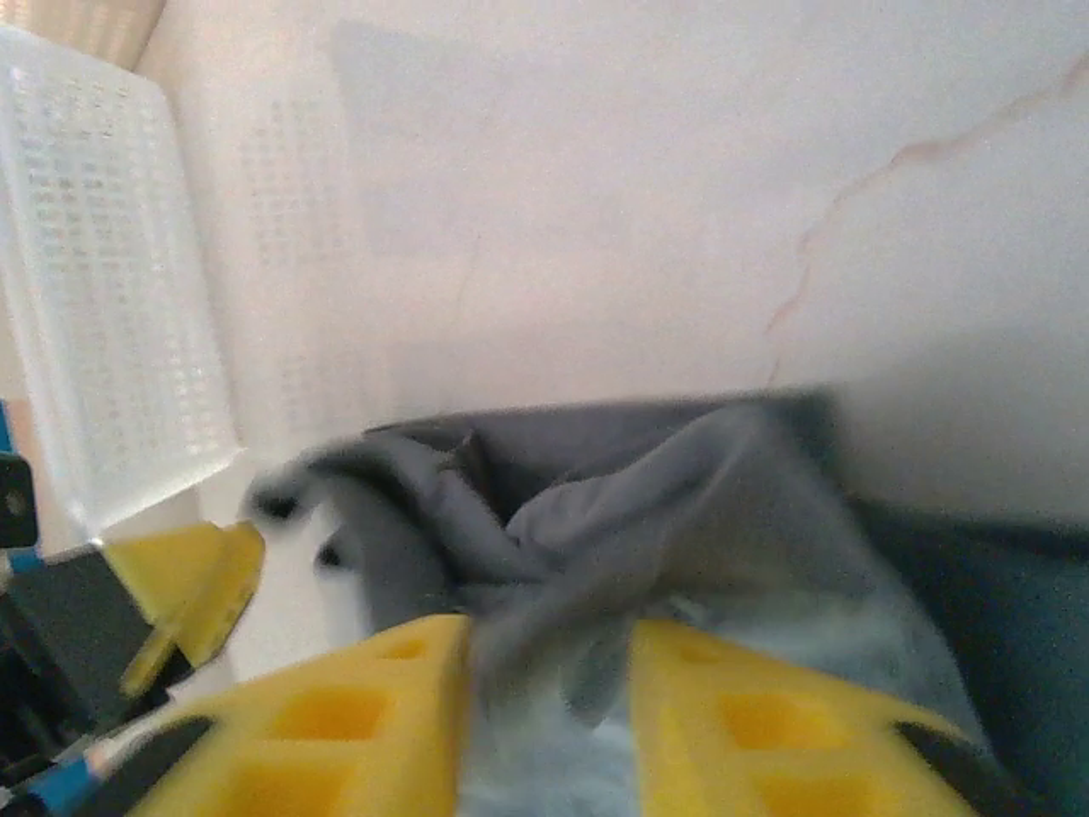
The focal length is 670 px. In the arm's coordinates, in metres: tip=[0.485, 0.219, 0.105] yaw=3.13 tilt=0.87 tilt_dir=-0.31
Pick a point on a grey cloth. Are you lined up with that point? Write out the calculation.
Grey cloth: pixel (701, 523)
Spot straight below the gripper: (748, 548)
Offset right in the picture ≈ -0.009 m
Offset up in the picture ≈ 0.003 m
Picture right, in the arm's axes = (cos(yaw), sin(yaw)) = (cos(3.13), sin(3.13)) = (-1.000, 0.012)
Picture up, in the arm's axes = (-sin(yaw), cos(yaw)) = (-0.012, -1.000)
Move = offset right × picture right + offset up × picture up = -0.009 × (-1.000, 0.012) + 0.003 × (-0.012, -1.000) = (0.009, -0.003) m
Goal = tip + move = (0.485, 0.219) + (0.009, -0.003) = (0.494, 0.216) m
Distance to move = √(0.009² + (-0.003)²) = 0.009 m
Lined up (within 0.02 m)? 0.009 < 0.02, so yes
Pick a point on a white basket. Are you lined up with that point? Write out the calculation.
White basket: pixel (104, 279)
Spot straight below the gripper: (748, 548)
Offset right in the picture ≈ -0.437 m
Offset up in the picture ≈ 0.035 m
Picture right, in the arm's axes = (cos(yaw), sin(yaw)) = (cos(3.13), sin(3.13)) = (-1.000, 0.012)
Picture up, in the arm's axes = (-sin(yaw), cos(yaw)) = (-0.012, -1.000)
Move = offset right × picture right + offset up × picture up = -0.437 × (-1.000, 0.012) + 0.035 × (-0.012, -1.000) = (0.437, -0.040) m
Goal = tip + move = (0.485, 0.219) + (0.437, -0.040) = (0.922, 0.179) m
Distance to move = √(0.437² + (-0.040)²) = 0.439 m
Lined up (within 0.02 m)? 0.439 ≥ 0.02, so no
